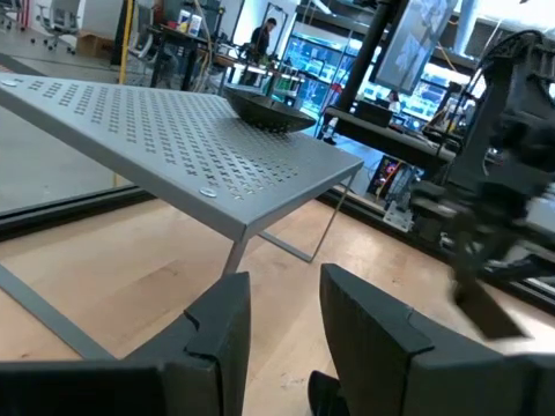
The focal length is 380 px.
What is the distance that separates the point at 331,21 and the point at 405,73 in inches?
112.19

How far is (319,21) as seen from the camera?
145.28 inches

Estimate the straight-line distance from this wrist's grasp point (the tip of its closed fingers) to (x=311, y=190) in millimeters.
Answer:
163

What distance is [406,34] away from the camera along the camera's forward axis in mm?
1046

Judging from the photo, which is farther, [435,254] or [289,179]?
[435,254]

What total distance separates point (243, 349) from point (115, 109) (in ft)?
0.790

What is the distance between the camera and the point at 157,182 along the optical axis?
0.629ft

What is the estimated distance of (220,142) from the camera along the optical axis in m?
0.291

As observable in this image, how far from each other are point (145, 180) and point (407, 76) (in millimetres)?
1170

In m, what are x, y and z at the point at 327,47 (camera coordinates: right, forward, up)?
(0.481, 3.693, 1.556)

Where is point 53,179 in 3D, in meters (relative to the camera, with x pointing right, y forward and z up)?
(-1.322, 2.103, 0.168)

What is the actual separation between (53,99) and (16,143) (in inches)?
105.07

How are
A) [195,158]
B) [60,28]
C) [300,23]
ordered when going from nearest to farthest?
1. [195,158]
2. [300,23]
3. [60,28]

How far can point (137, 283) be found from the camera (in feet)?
1.091

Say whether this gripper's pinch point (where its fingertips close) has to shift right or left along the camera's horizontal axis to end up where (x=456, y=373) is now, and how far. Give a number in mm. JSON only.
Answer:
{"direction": "right", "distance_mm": 21}

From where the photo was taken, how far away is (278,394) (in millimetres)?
279

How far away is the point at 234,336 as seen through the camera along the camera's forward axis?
7.2 centimetres

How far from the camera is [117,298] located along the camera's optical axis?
0.307 metres

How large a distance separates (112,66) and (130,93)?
5.368 meters

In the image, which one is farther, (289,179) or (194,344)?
(289,179)

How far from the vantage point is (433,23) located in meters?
1.136

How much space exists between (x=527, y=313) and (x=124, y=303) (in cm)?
67.8

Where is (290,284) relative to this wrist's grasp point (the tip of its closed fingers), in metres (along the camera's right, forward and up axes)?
(0.013, 0.320, -0.068)

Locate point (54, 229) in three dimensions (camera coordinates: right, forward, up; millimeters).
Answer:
(-226, 360, -22)

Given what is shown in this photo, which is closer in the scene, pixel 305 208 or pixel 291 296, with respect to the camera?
pixel 291 296

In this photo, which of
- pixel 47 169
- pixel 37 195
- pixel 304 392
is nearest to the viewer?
pixel 304 392

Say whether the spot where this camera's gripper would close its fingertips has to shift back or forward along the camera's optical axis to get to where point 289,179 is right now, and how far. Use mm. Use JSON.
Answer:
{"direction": "forward", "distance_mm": 155}
